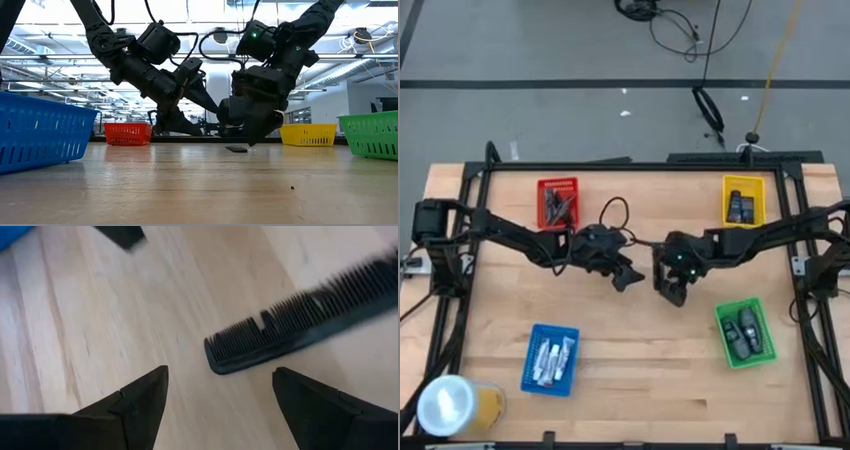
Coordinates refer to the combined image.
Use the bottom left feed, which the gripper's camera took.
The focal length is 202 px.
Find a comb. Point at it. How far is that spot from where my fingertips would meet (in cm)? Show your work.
Where the fingertips would meet: pixel (219, 373), depth ~ 10.9 cm
Comb: pixel (298, 329), depth ~ 11.2 cm
Ahead = object depth - fingertip depth = 11.2 - 10.9 = 0.3 cm
Right of the fingertips ~ 4.5 cm
Down from the fingertips ~ -2.4 cm
Distance = sqrt(ahead**2 + right**2 + down**2) = sqrt(0.3**2 + 4.5**2 + (-2.4)**2) = 5.1 cm
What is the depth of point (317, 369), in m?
0.11
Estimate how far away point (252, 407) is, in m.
0.12
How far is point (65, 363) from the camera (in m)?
0.18
